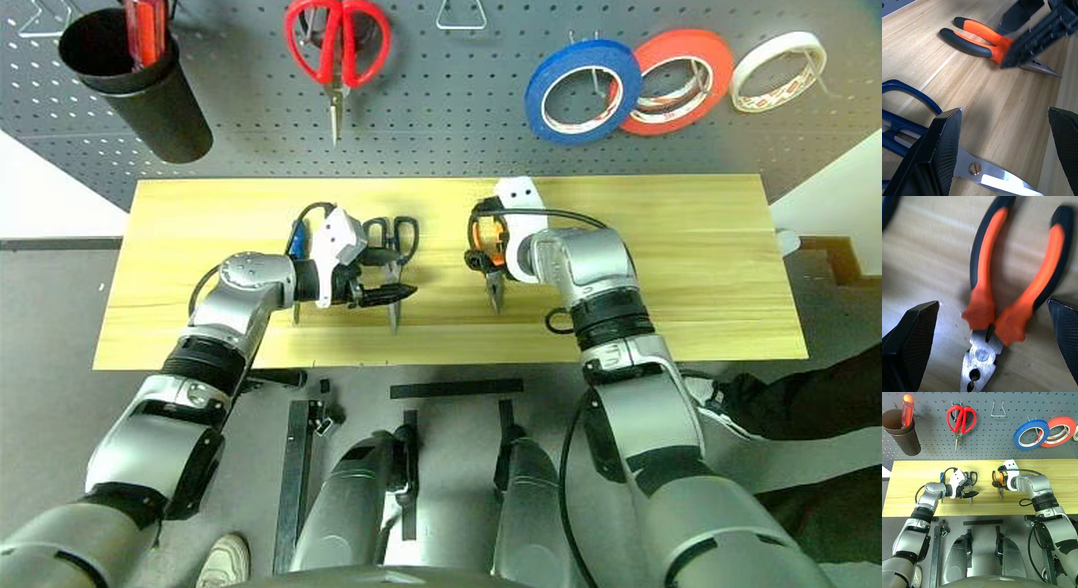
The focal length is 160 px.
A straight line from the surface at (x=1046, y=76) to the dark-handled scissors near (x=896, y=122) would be 182 mm long.
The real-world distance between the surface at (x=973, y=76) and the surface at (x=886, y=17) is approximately 132 mm.
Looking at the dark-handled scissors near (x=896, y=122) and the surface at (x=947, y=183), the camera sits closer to the surface at (x=947, y=183).
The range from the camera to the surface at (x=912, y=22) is 207 mm.
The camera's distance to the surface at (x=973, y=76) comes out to 185 mm.
